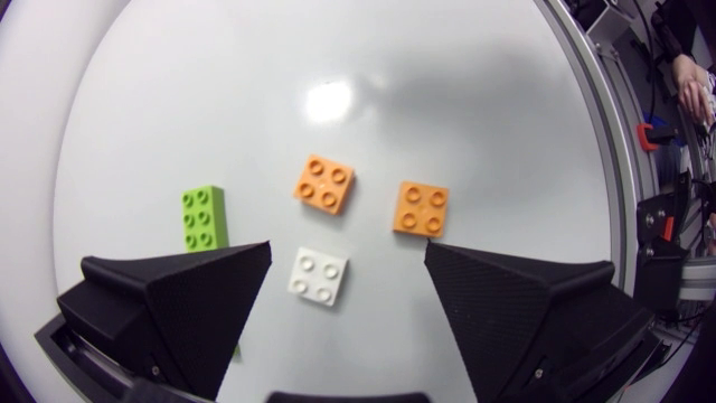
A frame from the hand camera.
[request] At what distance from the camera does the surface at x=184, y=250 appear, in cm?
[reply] Around 18.6 centimetres.
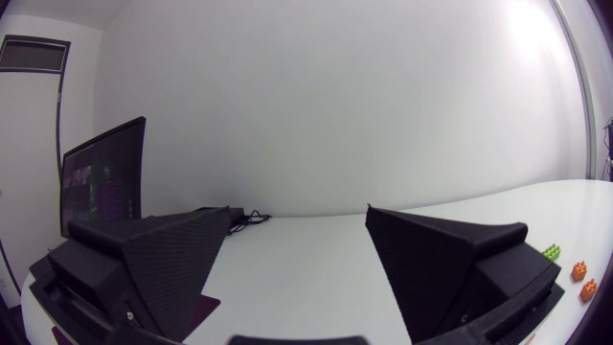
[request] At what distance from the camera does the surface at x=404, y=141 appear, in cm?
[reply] Around 69.6 centimetres.
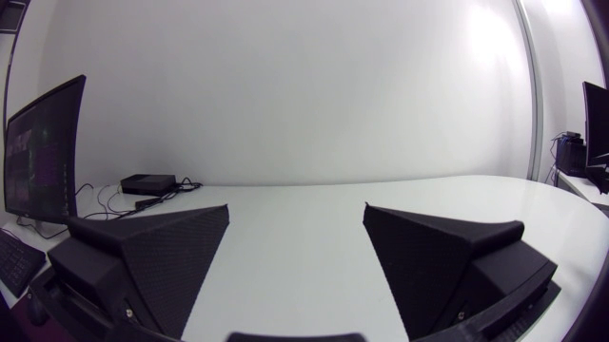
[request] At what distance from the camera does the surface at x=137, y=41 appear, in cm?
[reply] Around 69.9 centimetres.
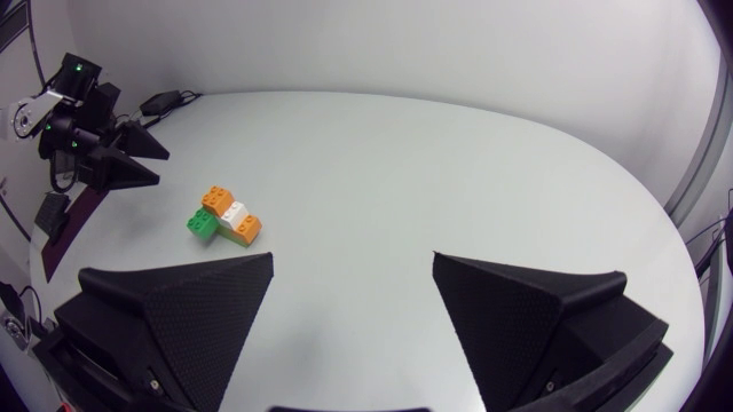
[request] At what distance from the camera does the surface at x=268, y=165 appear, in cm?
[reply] Around 45.3 centimetres.
